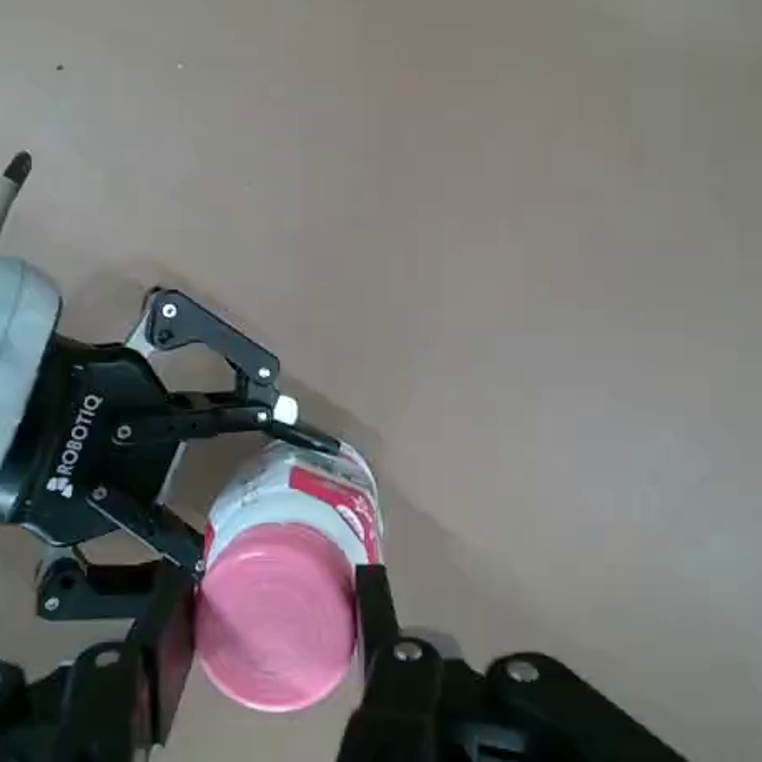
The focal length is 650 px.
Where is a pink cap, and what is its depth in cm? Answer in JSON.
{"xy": [275, 611], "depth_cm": 13.6}
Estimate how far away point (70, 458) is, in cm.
23.0
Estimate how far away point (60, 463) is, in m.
0.23
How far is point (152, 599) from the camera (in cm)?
13.2
